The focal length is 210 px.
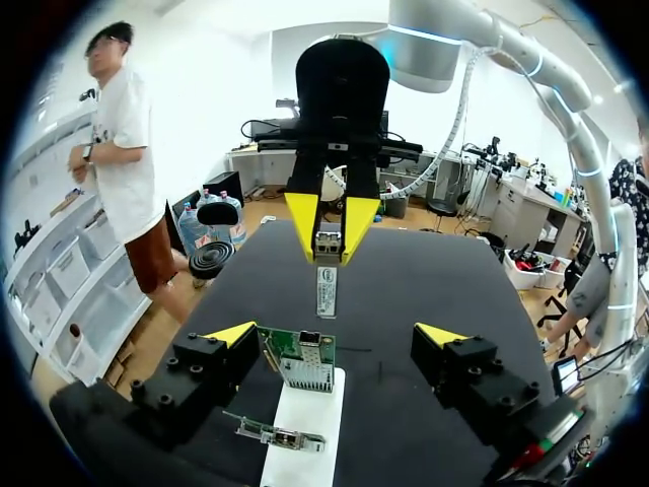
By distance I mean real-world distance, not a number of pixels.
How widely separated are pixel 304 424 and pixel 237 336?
0.660 feet

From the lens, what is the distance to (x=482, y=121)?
6.397ft

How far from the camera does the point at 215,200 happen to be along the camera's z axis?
1.698 m

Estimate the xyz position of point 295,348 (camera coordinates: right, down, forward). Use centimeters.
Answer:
(-3.2, 8.3, 16.1)

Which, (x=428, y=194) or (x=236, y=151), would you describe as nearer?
(x=236, y=151)

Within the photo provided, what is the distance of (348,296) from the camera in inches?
15.00

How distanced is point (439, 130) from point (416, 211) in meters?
1.165

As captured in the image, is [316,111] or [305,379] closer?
[316,111]

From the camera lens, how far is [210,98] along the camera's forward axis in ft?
5.680

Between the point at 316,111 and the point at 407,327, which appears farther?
the point at 407,327

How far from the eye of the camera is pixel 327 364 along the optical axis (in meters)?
0.174

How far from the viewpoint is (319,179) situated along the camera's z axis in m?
0.158

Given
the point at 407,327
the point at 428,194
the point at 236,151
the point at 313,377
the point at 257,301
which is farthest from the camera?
the point at 428,194

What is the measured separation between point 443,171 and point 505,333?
255.4 centimetres

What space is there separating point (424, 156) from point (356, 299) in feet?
8.328

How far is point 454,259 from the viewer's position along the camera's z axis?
1.530 ft

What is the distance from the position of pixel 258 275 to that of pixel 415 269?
336 millimetres

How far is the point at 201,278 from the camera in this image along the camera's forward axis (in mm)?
1002

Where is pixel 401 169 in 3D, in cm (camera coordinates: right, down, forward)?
(84.4, -98.7, 247.5)

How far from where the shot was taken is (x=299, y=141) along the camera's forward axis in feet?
0.520

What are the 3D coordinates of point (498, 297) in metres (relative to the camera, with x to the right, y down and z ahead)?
(0.355, 0.107, 0.351)

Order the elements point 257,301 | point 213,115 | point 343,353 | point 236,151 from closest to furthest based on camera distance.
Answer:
point 343,353, point 257,301, point 213,115, point 236,151

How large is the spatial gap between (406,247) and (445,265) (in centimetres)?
11.0
